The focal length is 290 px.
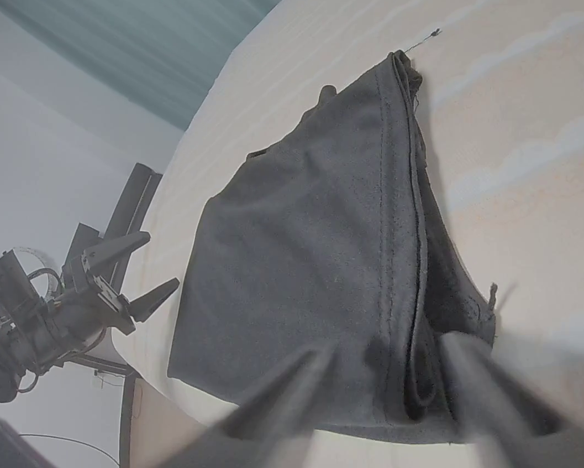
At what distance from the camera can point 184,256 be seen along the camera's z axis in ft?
1.455

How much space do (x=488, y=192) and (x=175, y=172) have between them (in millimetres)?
894

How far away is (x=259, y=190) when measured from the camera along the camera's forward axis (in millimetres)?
279

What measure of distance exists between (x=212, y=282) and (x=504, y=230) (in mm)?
267

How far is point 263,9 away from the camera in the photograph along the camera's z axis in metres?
1.379

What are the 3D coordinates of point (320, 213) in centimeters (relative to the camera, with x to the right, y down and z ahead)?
(1.8, -1.3, 19.0)

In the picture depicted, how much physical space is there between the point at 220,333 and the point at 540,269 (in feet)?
0.794

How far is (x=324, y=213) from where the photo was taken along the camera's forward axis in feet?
0.612

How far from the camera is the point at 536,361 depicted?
7.0 centimetres

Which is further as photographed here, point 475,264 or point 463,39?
point 463,39

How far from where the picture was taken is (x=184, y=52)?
1.775m

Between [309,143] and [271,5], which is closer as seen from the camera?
[309,143]

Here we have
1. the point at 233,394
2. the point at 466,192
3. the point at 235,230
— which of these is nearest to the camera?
the point at 466,192

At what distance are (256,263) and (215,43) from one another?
6.402 ft

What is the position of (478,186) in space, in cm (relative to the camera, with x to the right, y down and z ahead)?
(8.3, -2.0, 10.9)

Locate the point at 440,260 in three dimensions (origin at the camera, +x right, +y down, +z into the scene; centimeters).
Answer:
(6.2, 1.3, 11.1)

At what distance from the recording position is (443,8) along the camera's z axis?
17.0cm

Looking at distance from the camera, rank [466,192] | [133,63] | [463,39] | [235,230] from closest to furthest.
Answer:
1. [466,192]
2. [463,39]
3. [235,230]
4. [133,63]

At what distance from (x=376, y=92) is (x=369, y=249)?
0.108m

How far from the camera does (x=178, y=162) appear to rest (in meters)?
0.918

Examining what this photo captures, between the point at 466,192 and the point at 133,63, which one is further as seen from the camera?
the point at 133,63

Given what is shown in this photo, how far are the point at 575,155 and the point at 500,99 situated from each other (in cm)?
5.4

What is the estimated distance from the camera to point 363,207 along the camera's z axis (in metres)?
0.159
